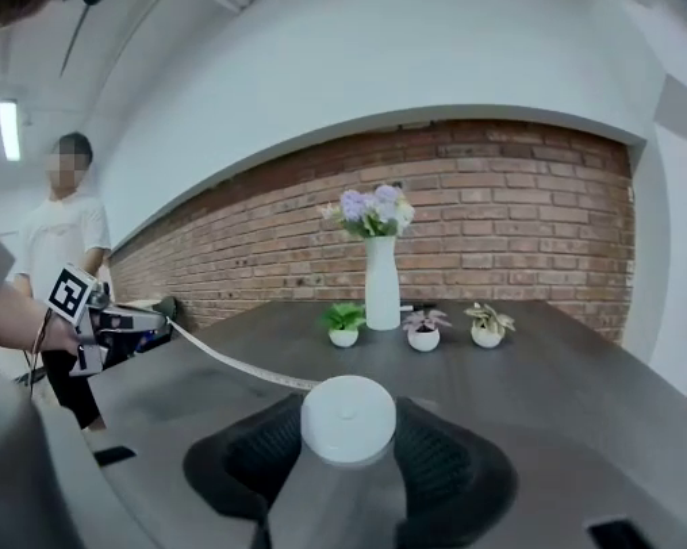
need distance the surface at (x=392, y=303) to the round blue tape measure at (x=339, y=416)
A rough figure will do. I don't see a round blue tape measure.
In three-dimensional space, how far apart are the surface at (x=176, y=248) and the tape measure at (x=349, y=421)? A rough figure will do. 69 in.
